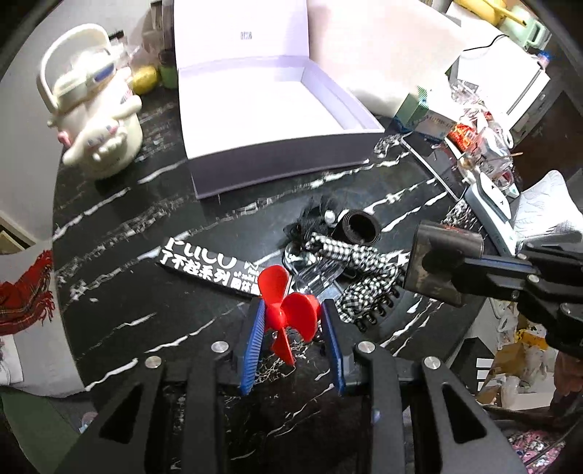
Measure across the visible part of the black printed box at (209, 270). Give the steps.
True size ≈ 2.4 cm
Opposite edges: (206, 281), (215, 252)
Size in pixels = √((215 - 206)² + (281 - 252)²) = 30 px
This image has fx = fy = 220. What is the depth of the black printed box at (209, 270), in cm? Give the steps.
Distance from the camera = focal length · true size / size in pixels = 220 · 2.4 / 30 = 17.6 cm
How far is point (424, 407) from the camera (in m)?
0.049
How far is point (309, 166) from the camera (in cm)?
24.4
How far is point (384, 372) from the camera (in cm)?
6.2
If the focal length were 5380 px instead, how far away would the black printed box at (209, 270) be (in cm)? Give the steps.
Distance from the camera = focal length · true size / size in pixels = 5380 · 2.4 / 30 = 430.4 cm
